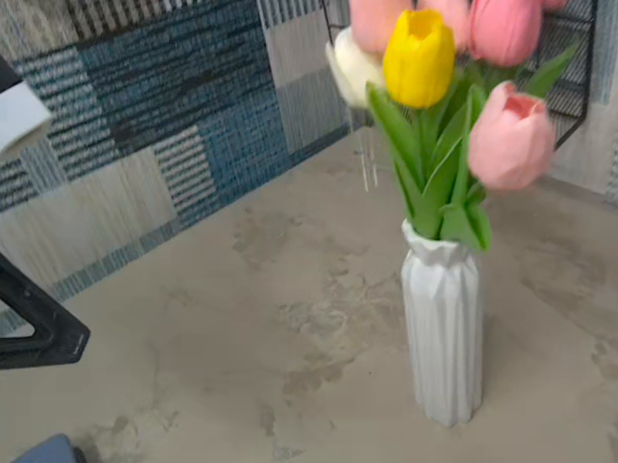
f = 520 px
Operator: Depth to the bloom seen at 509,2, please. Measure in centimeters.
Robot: Approximately 25.3 centimeters
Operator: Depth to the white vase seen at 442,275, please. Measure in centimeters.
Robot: Approximately 36.3 centimeters
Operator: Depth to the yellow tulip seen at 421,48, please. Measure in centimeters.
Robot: Approximately 23.9 centimeters
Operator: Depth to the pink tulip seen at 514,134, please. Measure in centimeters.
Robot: Approximately 21.2 centimeters
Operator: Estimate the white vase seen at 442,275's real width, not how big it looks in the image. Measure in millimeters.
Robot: Approximately 55 millimeters
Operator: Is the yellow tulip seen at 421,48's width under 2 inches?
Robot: Yes
